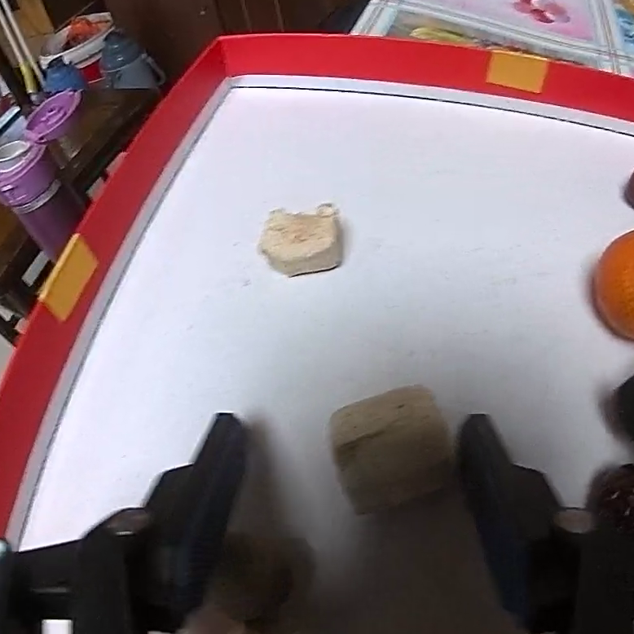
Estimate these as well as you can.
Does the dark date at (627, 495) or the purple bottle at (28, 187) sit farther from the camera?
The purple bottle
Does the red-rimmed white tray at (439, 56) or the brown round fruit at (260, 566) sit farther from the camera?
The red-rimmed white tray
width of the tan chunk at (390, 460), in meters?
About 0.026 meters
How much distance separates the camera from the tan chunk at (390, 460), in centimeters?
About 10.3 centimeters
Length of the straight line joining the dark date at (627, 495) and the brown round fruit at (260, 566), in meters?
About 0.088 meters
